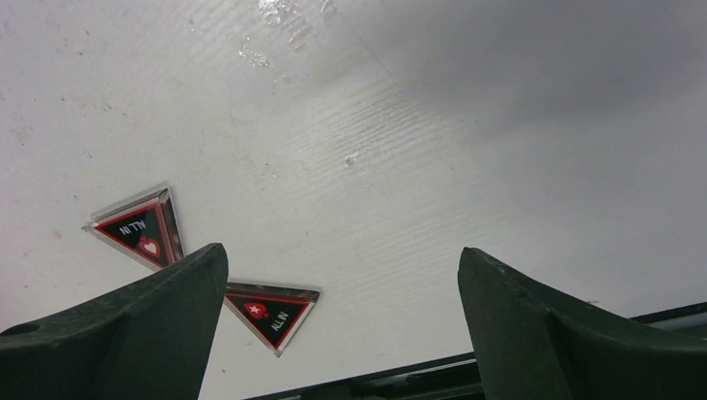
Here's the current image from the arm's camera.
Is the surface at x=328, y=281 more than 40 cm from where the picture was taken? no
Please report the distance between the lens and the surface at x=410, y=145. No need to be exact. Approximately 20 cm.
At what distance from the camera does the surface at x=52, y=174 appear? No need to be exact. It's about 25 cm away.
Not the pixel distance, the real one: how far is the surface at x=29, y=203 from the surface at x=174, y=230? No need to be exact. That's roughly 10 cm.
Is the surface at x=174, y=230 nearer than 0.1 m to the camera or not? no
